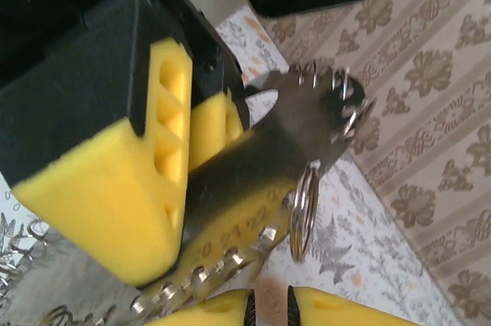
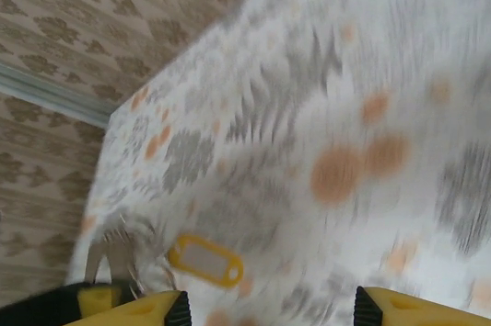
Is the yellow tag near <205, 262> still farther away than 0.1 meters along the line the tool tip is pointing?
Yep
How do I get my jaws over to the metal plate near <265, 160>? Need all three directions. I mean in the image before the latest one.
0.002 meters to the left, then 0.031 meters up, then 0.023 meters forward
